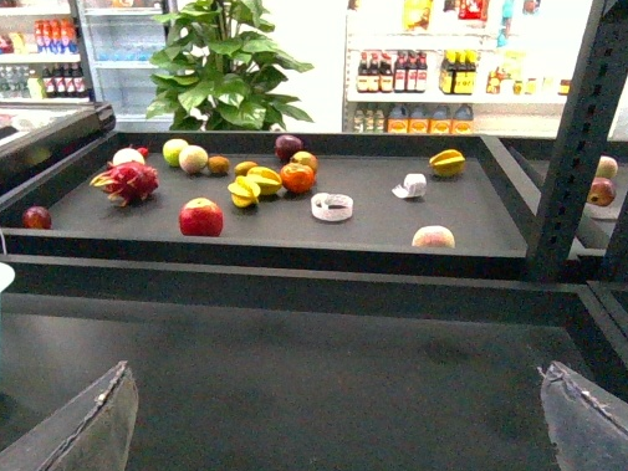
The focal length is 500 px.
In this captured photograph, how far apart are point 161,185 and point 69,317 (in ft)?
2.23

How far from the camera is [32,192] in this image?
1249mm

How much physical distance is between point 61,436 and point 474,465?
1.984 feet

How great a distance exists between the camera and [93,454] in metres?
0.08

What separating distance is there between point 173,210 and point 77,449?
1243 millimetres

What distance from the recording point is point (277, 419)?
0.63 m

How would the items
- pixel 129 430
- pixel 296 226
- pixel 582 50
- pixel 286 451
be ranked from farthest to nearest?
pixel 296 226 > pixel 582 50 > pixel 286 451 > pixel 129 430

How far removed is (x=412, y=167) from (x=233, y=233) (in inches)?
25.16

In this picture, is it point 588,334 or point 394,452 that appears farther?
point 588,334

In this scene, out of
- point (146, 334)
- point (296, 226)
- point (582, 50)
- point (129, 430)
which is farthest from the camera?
point (296, 226)

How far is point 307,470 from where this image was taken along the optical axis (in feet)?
1.87

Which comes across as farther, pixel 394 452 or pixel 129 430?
pixel 394 452

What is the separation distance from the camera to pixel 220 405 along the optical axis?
0.65 m

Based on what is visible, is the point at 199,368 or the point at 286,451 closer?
the point at 286,451

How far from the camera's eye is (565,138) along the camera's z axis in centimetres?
72.1

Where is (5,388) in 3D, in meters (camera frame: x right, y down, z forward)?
(-0.436, 0.216, 0.661)

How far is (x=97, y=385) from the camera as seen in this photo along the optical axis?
82mm

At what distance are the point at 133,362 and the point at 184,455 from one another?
0.646 feet

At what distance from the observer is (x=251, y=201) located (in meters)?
1.26

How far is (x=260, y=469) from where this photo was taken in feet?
1.86

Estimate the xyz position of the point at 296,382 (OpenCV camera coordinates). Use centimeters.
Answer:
(-2.5, 20.9, 69.5)

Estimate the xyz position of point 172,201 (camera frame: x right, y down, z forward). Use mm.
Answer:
(-381, -89, 1318)

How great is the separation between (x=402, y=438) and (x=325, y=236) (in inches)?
22.53
